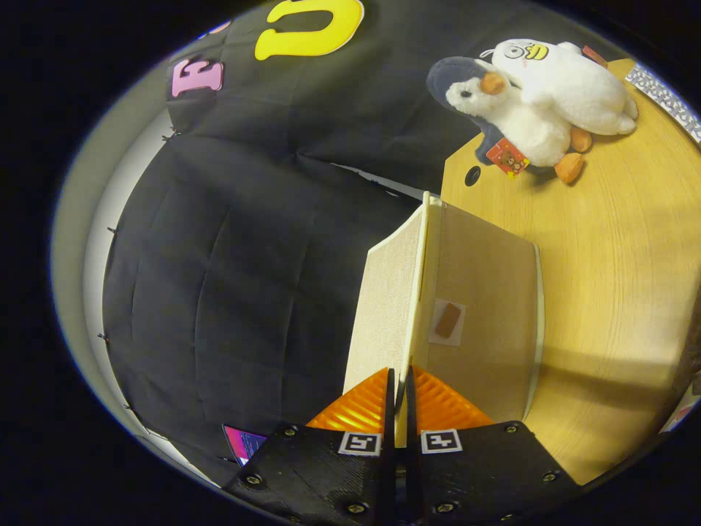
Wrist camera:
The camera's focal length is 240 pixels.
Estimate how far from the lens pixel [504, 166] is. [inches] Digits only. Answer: 8.6
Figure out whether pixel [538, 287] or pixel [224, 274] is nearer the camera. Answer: pixel [538, 287]
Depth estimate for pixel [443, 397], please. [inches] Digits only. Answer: 3.7
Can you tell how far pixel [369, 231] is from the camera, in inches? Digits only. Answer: 35.4
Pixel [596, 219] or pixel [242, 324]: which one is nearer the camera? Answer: pixel [596, 219]
